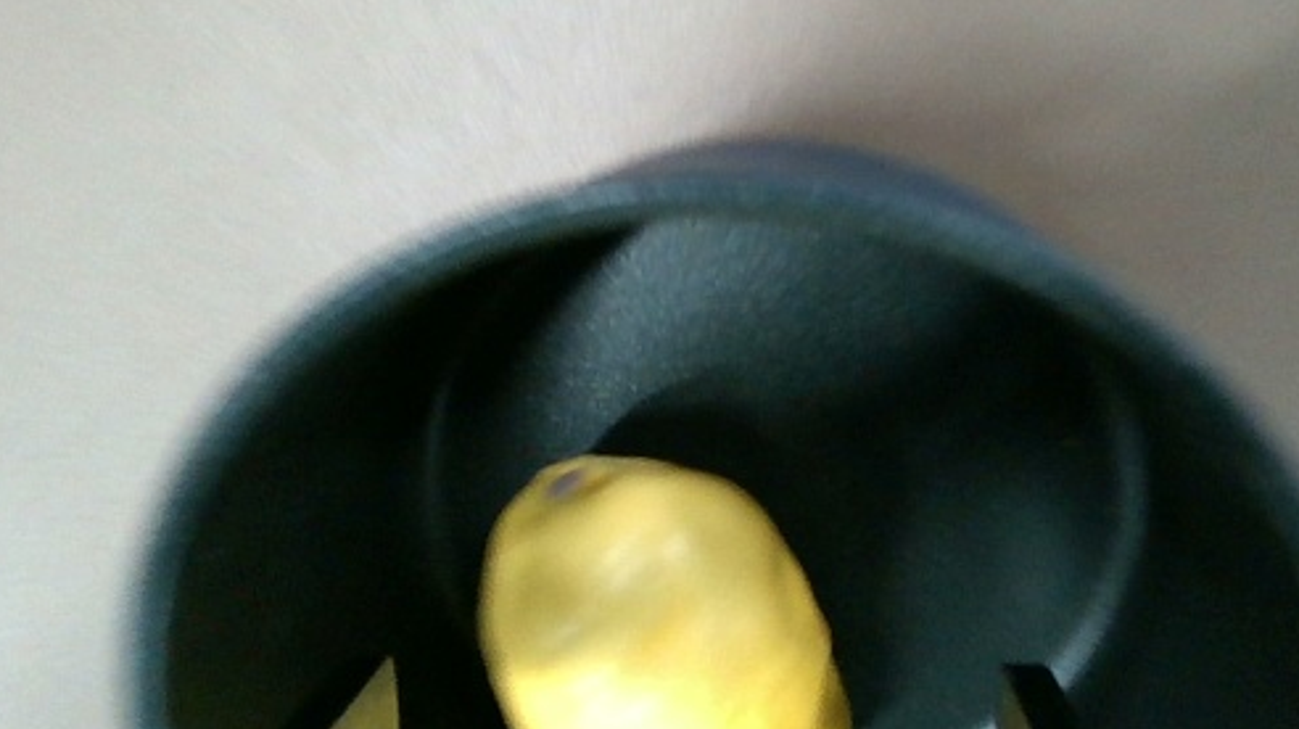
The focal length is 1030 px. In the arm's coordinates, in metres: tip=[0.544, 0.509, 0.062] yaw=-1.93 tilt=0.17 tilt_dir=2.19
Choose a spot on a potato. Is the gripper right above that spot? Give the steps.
Potato: pixel (666, 659)
Where the gripper would land: (716, 652)
Error right in the picture ≈ -0.008 m
Error up in the picture ≈ 0.000 m
Picture right, in the arm's axes = (cos(yaw), sin(yaw)) = (cos(-1.93), sin(-1.93)) = (-0.352, -0.936)
Picture up, in the arm's axes = (-sin(yaw), cos(yaw)) = (0.936, -0.352)
Move = error right × picture right + error up × picture up = -0.008 × (-0.352, -0.936) + 0.000 × (0.936, -0.352) = (0.003, 0.007) m
Target = tip + move = (0.544, 0.509) + (0.003, 0.007) = (0.547, 0.516) m
Distance to move = √(0.003² + 0.007²) = 0.008 m
Lined up (within 0.02 m)? 0.008 < 0.02, so yes
